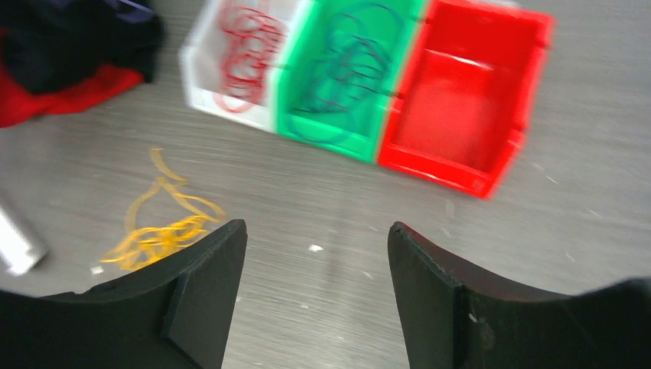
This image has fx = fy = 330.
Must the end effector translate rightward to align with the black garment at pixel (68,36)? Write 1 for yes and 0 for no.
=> 0
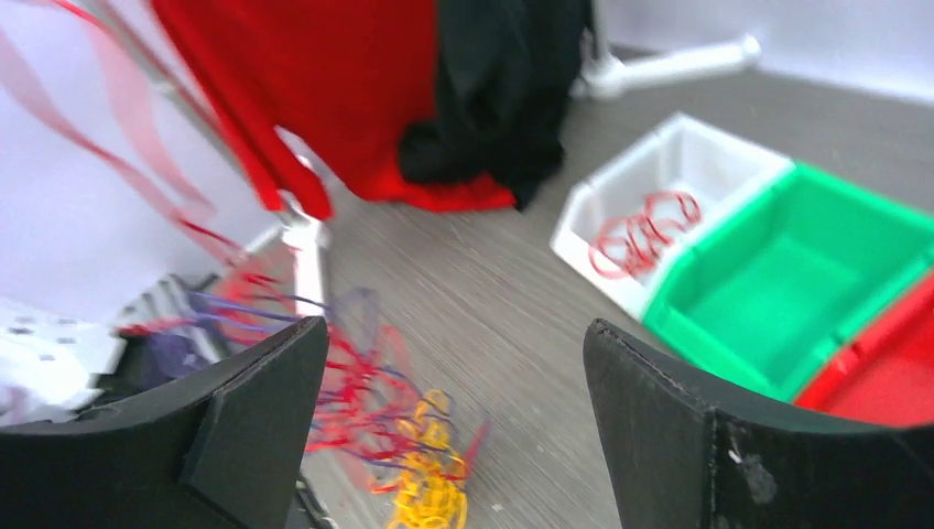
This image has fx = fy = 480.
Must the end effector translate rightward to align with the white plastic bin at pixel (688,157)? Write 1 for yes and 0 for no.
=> 1
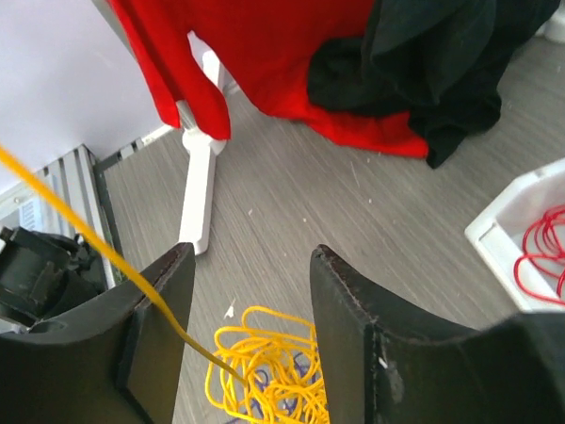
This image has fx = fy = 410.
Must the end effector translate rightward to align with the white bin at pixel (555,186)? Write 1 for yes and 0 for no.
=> 1
